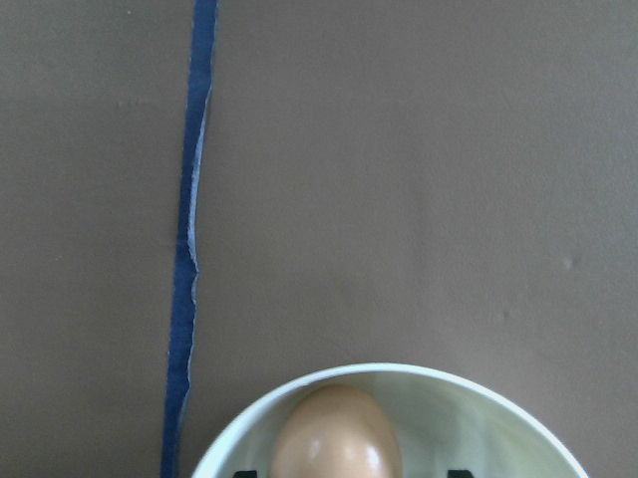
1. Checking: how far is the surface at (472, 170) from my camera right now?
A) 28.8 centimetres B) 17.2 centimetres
B
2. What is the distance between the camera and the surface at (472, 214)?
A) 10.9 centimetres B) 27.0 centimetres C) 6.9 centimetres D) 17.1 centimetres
D
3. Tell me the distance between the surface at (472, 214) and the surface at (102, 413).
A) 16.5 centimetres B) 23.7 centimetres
A
